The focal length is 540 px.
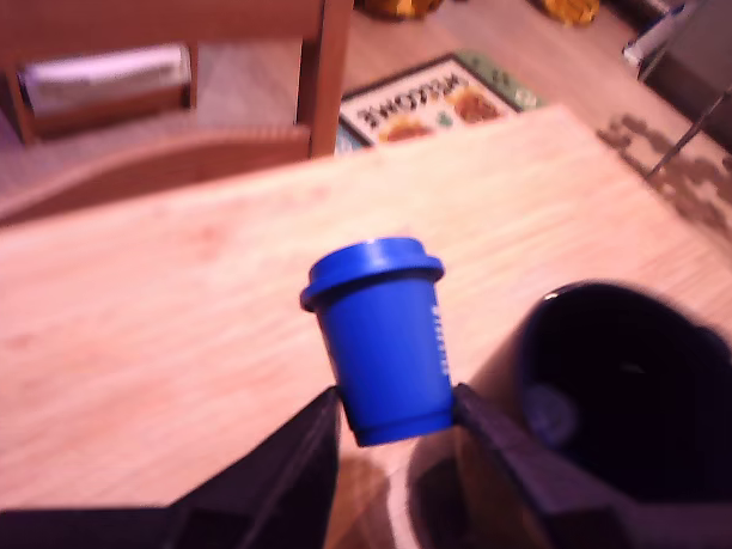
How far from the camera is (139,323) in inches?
8.89

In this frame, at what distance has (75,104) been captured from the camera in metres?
1.172

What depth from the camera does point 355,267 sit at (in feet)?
0.377

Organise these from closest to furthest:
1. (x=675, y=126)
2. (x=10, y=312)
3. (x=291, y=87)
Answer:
(x=10, y=312) < (x=291, y=87) < (x=675, y=126)

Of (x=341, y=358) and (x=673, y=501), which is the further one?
(x=673, y=501)

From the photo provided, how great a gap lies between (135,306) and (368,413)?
0.492 ft

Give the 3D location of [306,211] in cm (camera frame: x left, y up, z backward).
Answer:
(3.1, 3.4, -28.6)

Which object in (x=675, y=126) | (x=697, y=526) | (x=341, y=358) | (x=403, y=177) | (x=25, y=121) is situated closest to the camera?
(x=697, y=526)

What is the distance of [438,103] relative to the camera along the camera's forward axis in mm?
1662

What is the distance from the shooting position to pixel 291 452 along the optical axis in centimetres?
9.3

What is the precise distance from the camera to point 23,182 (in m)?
1.103

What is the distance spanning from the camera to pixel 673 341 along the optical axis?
174 millimetres

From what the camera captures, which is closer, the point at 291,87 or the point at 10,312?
the point at 10,312

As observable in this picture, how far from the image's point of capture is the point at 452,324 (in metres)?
0.265

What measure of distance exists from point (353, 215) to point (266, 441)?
20.4cm

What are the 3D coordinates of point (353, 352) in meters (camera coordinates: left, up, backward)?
(0.003, -0.017, -0.119)

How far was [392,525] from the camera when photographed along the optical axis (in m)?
0.202

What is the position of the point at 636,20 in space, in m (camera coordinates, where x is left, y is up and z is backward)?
(-1.236, 1.158, -2.472)

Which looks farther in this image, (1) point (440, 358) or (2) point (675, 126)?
(2) point (675, 126)

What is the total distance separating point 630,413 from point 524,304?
0.099 meters

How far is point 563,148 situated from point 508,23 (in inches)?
78.75

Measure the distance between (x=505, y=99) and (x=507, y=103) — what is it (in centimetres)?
1.6

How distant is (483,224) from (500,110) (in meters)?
1.543
